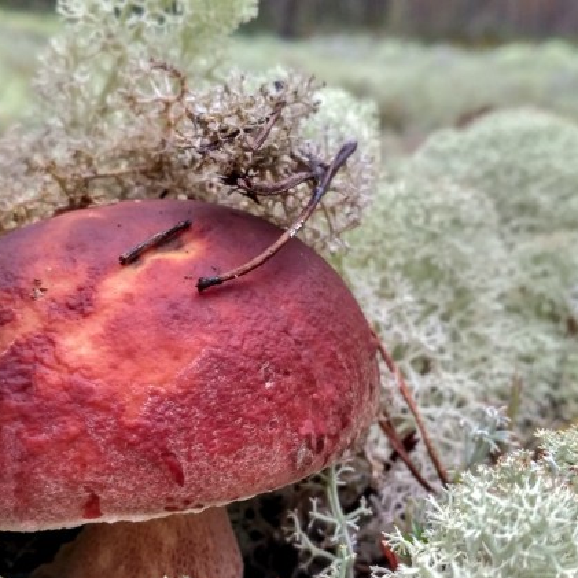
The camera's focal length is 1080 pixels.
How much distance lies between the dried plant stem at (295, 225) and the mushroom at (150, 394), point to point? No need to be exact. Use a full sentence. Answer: The segment joining the dried plant stem at (295, 225) and the mushroom at (150, 394) has a length of 5 cm.
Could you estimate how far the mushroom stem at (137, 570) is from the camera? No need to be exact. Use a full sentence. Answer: From the lens, the mushroom stem at (137, 570) is about 23 cm away.
